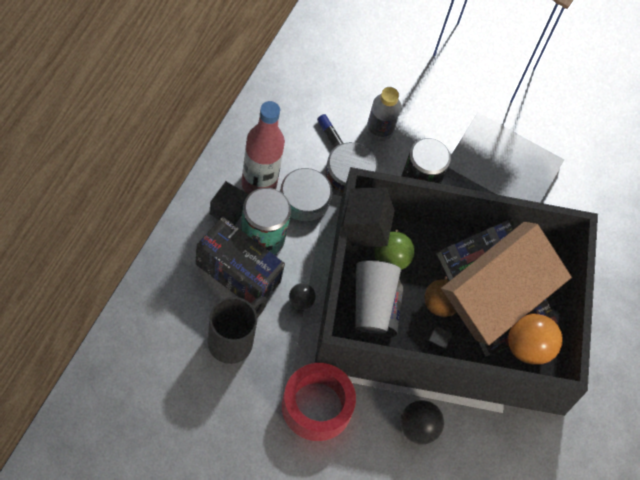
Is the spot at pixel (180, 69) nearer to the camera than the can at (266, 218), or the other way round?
The can at (266, 218).
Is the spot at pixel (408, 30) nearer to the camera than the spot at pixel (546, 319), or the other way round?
The spot at pixel (546, 319).
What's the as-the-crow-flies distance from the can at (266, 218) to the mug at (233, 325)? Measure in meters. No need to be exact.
About 0.2 m.
